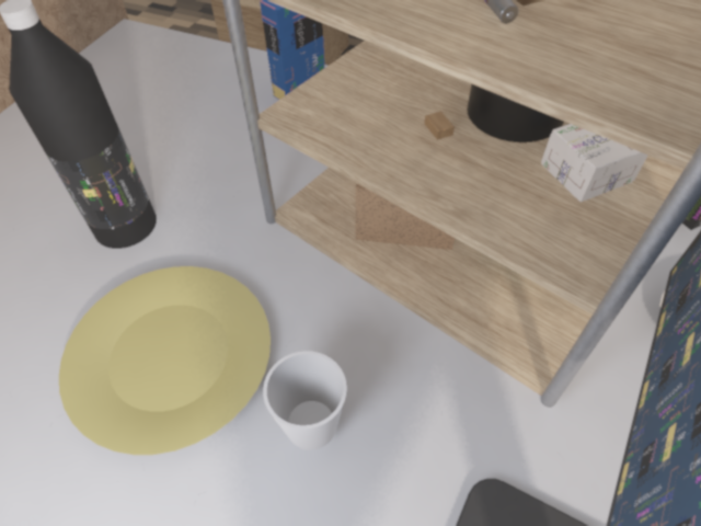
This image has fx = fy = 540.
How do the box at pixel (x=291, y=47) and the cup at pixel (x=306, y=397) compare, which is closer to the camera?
the cup
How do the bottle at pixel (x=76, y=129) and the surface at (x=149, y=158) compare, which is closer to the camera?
the bottle at pixel (x=76, y=129)
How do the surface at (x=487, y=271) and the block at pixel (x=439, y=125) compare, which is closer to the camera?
the block at pixel (x=439, y=125)
